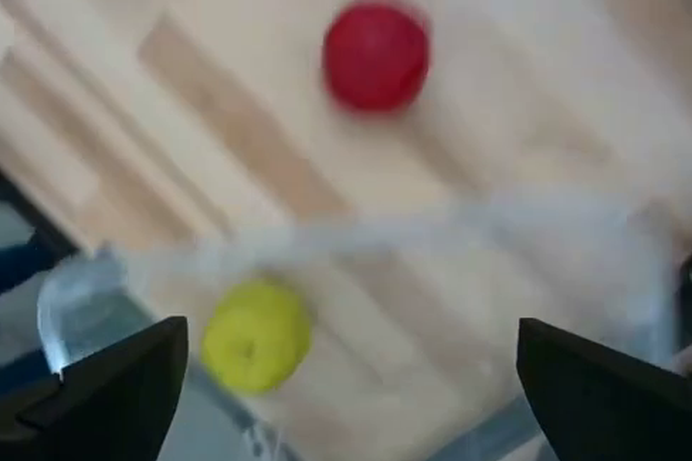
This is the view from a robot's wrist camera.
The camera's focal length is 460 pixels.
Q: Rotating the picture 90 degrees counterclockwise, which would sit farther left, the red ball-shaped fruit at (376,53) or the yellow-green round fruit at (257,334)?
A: the red ball-shaped fruit
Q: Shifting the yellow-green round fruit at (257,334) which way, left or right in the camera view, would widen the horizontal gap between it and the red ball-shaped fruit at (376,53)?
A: left
